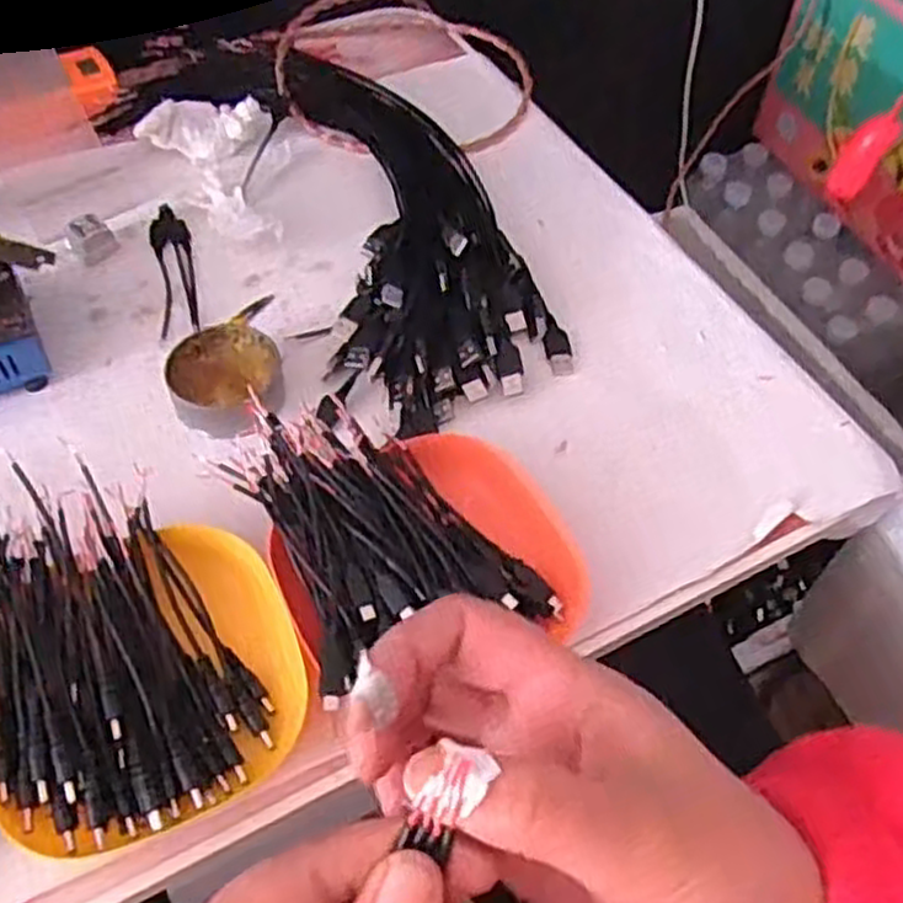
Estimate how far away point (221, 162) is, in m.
0.624
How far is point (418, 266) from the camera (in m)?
0.602
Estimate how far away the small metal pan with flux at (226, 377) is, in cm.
52.6
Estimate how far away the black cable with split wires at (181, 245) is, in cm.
59.7
